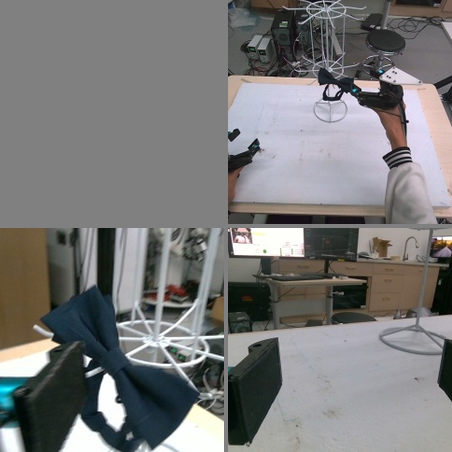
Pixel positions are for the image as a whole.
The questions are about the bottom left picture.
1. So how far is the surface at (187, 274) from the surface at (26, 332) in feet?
7.3
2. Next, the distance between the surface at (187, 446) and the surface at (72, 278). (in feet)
7.0
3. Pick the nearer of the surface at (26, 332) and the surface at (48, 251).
surface at (26, 332)
